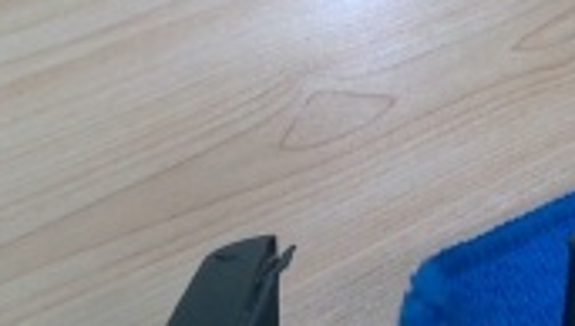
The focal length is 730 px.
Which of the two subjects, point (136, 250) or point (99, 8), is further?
point (99, 8)

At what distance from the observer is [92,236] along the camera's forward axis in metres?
0.156

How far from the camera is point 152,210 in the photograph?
16.0 centimetres

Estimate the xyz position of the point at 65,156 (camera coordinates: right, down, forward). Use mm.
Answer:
(-50, -1, 171)

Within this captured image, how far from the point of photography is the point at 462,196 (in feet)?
0.528

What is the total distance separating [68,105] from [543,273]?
11.5 cm

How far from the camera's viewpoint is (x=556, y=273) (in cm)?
14.1

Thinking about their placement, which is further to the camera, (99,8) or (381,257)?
(99,8)

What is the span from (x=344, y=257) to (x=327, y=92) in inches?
1.89

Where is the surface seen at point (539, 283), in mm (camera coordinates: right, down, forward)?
(50, 24, 138)

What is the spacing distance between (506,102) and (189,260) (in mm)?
86

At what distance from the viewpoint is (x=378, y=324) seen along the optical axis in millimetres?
141

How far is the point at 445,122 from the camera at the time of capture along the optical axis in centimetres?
17.5

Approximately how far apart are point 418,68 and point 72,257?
3.74 inches

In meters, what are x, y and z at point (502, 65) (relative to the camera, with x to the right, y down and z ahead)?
(0.056, -0.025, 0.188)

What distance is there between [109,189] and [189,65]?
42 millimetres

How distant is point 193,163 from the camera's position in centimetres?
16.9

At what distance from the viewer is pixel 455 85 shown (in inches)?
7.22

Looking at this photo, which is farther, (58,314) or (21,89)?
(21,89)

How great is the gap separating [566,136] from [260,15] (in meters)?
0.085

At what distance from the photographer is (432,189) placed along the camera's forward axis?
0.162 m
